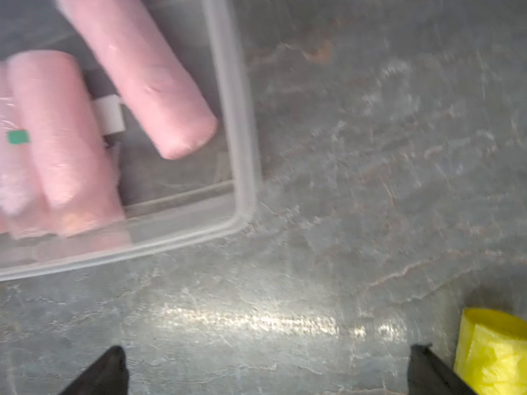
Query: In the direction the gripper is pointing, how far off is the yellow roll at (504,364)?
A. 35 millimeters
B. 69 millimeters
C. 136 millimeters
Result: B
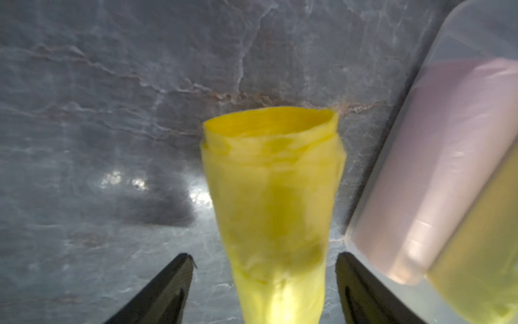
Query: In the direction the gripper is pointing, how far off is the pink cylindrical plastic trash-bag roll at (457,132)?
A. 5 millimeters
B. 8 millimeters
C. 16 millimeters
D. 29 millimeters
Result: D
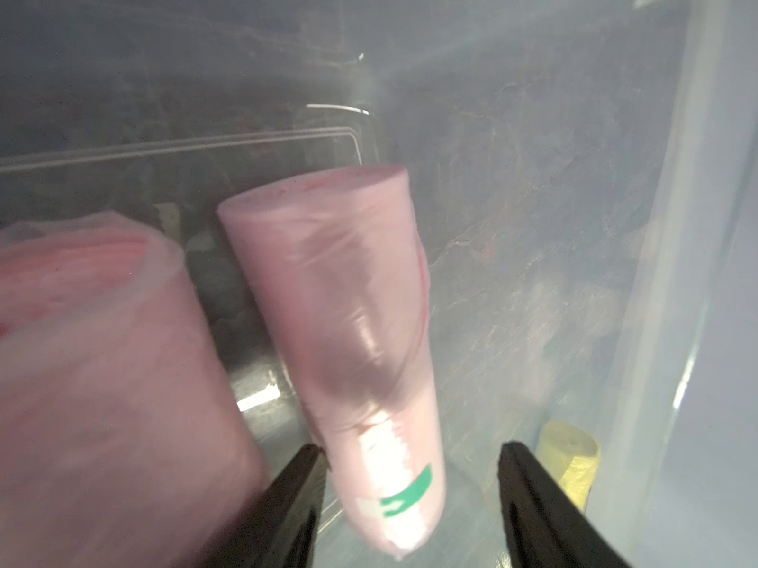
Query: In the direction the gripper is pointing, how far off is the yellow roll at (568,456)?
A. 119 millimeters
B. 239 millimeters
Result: A
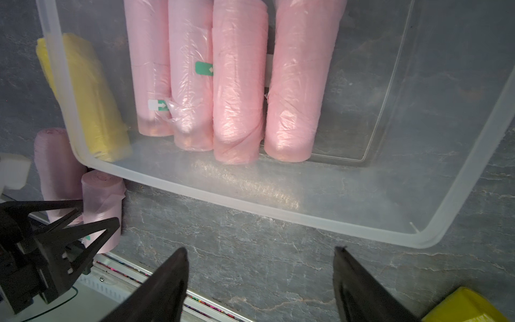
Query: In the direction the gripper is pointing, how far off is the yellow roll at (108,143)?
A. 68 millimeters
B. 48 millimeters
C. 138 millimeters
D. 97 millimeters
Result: C
